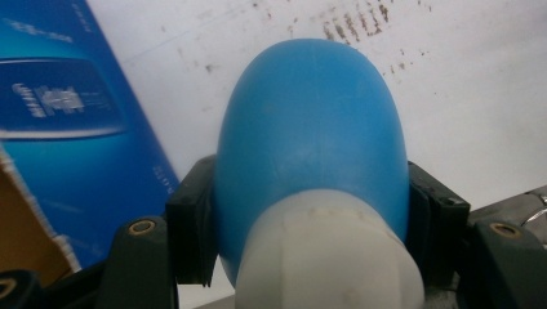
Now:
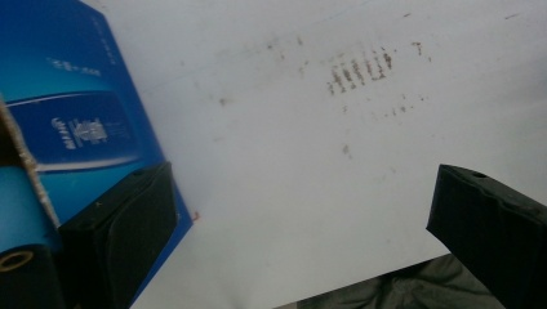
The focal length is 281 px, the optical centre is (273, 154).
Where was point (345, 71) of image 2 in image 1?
[337, 27]
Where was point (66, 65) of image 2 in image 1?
[29, 28]
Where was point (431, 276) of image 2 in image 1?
hidden
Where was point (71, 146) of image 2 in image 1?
[39, 114]
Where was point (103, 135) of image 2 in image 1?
[79, 105]
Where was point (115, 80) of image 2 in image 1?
[91, 49]
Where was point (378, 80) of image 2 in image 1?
[374, 35]
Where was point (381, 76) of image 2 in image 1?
[377, 31]
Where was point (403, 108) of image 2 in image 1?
[402, 65]
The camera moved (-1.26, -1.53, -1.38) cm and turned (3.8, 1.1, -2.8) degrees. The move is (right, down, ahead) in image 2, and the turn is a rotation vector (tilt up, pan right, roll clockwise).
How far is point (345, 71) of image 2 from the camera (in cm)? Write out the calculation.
In image 1: (337, 27)
Lens distortion: small
With the camera's turn undone = (337, 27) rotated by (-3.8, -1.1, 2.8) degrees = (335, 52)
Shift in y = 52 − 71 = -19 px
Pixels from centre = 52 − 154 = -102 px
Depth = (focal length × move down − pixels from centre × move ahead) / shift = (281 × (-1.53) − (-102) × (-1.38)) / (-19) = (-429.93 − 140.76) / (-19) = -570.69 / (-19) = 30.0 cm
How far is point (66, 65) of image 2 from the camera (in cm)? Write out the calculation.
In image 1: (29, 28)
Lens distortion: small
With the camera's turn undone = (29, 28) rotated by (-3.8, -1.1, 2.8) degrees = (33, 36)
Shift in x = 33 − 66 = -33 px
Pixels from centre = 33 − 273 = -240 px
Depth = (focal length × move right − pixels from centre × move ahead) / shift = (281 × (-1.26) − (-240) × (-1.38)) / (-33) = (-354.06 − 331.2) / (-33) = -685.26 / (-33) = 20.8 cm
